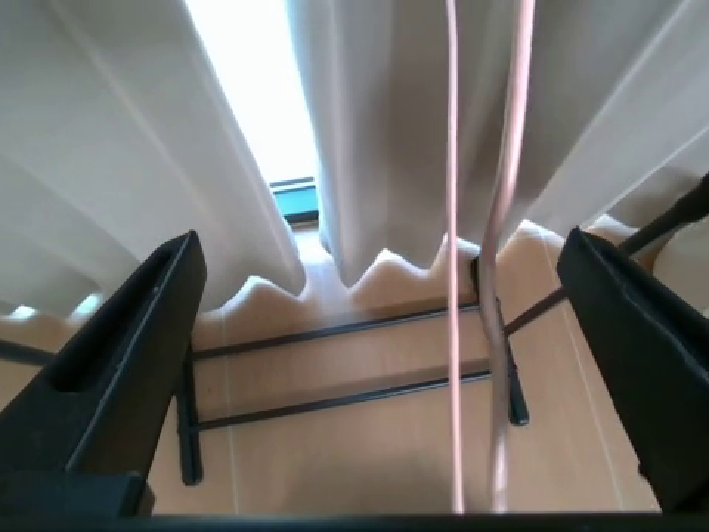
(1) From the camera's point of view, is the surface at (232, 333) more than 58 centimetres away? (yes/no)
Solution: Yes
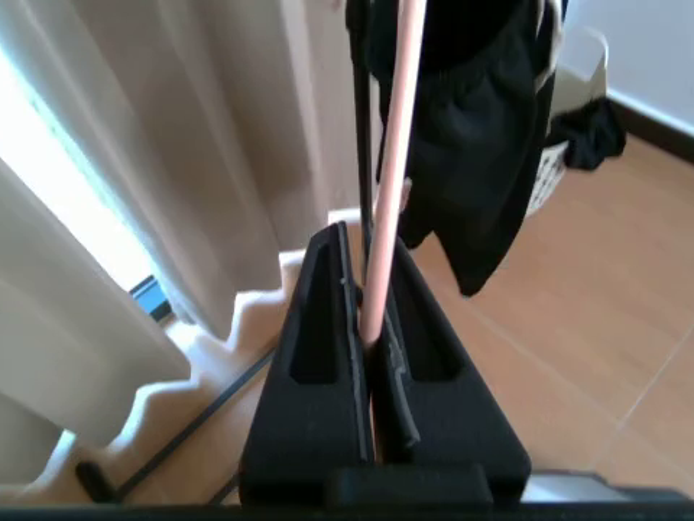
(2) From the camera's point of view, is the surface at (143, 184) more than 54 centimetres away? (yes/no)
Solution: Yes
